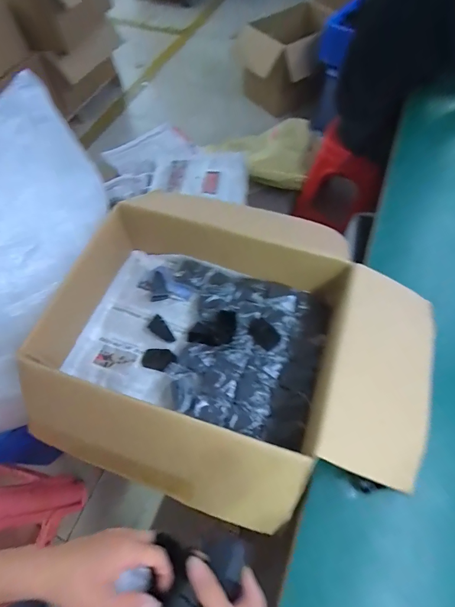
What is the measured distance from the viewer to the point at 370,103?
120.1cm

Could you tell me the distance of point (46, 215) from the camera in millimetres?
572

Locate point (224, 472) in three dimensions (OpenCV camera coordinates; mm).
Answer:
(-4, 259, 505)

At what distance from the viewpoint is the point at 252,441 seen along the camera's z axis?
1.555 feet

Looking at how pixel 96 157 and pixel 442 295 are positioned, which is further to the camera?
pixel 96 157

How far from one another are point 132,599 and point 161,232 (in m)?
0.580

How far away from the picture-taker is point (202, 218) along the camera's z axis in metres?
0.745

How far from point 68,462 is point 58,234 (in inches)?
38.71

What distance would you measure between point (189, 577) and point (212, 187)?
3.717 ft

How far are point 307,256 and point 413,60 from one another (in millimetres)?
925

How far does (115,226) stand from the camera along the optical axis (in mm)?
661

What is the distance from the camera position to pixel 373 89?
1.167m

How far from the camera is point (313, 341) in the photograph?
67.3cm

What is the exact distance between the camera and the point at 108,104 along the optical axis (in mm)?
2138

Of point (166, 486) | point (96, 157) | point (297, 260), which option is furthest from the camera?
point (96, 157)

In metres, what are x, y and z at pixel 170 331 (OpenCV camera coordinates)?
(-0.129, 0.063, 0.744)

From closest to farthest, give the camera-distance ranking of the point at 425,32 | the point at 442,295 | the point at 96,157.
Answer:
the point at 442,295
the point at 425,32
the point at 96,157

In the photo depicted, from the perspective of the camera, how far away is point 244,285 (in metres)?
0.766

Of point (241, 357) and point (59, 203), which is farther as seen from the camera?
point (241, 357)

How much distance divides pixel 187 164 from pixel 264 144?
573 mm

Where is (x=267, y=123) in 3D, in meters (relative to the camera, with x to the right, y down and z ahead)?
(0.276, -1.241, 2.279)

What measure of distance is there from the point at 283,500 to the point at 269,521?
0.055 m

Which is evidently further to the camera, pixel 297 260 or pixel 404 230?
pixel 404 230
